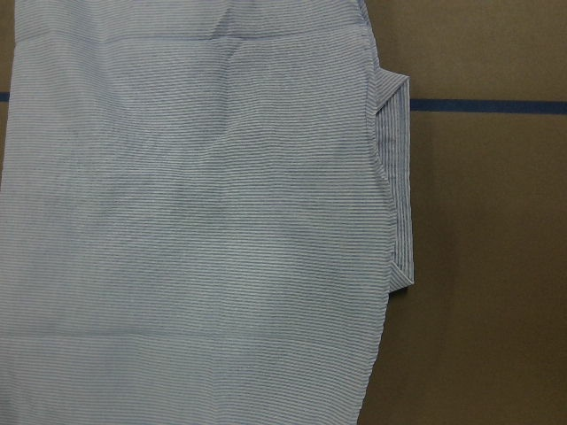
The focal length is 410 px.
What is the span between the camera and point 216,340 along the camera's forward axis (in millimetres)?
333

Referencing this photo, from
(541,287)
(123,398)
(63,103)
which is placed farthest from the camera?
(63,103)

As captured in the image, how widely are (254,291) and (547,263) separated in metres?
0.221

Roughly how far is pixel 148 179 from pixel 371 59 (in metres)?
0.212

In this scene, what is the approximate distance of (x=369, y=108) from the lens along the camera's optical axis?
324 mm

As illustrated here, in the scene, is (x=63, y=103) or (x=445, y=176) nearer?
(x=445, y=176)

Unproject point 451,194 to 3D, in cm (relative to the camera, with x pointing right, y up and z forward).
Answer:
(12.9, 1.3, 31.8)

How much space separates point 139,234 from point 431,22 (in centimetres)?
30.2

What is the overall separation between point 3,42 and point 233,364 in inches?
15.72

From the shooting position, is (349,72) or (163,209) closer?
(349,72)

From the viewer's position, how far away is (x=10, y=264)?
0.374 meters

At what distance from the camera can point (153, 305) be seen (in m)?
0.347

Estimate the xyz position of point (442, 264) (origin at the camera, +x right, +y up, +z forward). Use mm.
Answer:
(121, -41, 315)

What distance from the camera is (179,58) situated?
0.365 m

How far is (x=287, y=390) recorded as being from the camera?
12.54 inches

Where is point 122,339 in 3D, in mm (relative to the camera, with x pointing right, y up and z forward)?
(-138, -109, 349)

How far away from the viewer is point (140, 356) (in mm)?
344

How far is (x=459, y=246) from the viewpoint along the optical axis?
1.028 feet

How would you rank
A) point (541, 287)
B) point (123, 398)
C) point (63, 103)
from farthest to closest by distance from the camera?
point (63, 103), point (123, 398), point (541, 287)

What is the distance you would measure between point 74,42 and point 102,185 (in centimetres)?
14.6

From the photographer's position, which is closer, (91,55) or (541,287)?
(541,287)

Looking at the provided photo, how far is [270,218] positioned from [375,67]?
5.73 inches

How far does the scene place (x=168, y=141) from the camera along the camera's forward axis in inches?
14.24
